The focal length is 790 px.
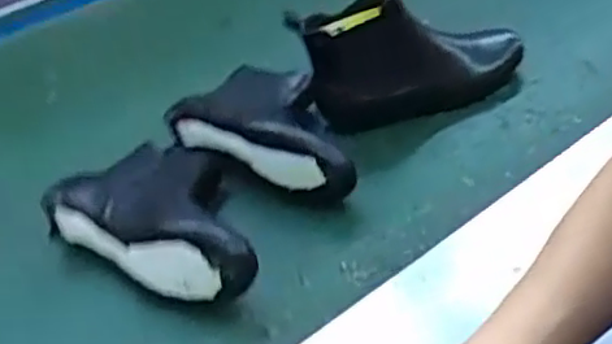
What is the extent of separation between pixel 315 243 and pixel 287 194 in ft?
0.21

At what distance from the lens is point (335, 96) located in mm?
902

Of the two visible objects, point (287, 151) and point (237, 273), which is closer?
point (237, 273)

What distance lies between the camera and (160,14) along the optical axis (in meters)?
1.11

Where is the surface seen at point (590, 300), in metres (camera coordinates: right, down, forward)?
(0.141, 0.064, 0.376)

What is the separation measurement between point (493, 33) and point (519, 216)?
32.6cm

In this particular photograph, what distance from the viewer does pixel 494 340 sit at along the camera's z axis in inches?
14.66

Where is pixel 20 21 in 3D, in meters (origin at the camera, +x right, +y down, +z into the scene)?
(-0.389, -0.209, 1.153)

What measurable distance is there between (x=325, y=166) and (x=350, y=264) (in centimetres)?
9.4

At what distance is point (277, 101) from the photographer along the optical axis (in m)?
0.91

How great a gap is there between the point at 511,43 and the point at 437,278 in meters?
0.36

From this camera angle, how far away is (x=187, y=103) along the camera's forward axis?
83.8 centimetres

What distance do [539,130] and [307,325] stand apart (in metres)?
0.33

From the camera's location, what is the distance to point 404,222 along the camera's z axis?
0.73m

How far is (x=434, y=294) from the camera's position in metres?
0.62

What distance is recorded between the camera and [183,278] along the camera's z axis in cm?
67.5

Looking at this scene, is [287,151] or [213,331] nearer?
[213,331]

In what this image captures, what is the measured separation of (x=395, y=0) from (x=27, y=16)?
60.1cm

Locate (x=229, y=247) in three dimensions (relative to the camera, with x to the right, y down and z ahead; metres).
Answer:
(-0.060, 0.061, 0.654)

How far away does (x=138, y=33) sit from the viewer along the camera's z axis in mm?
1108
